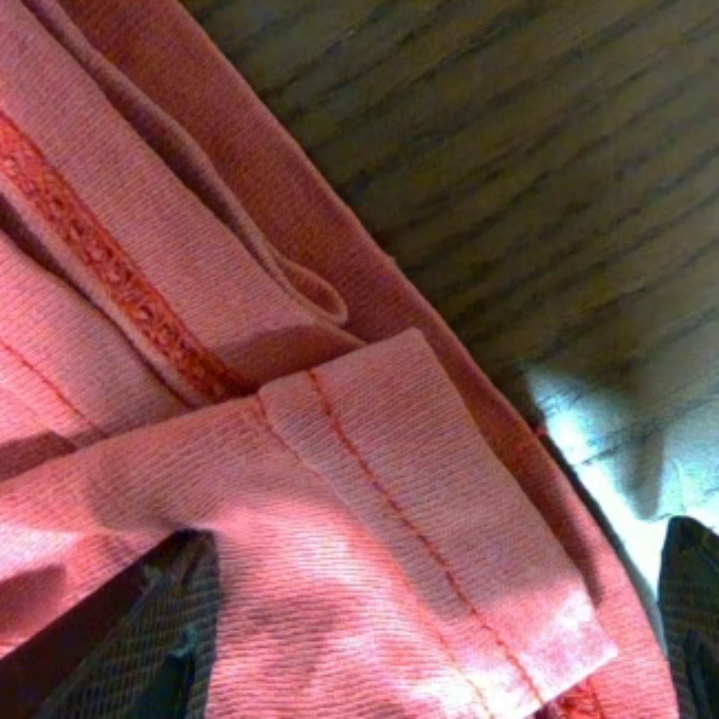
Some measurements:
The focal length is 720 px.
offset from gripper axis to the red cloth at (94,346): left by 4.1 cm, up by 3.2 cm
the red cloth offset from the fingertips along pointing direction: 0.6 cm
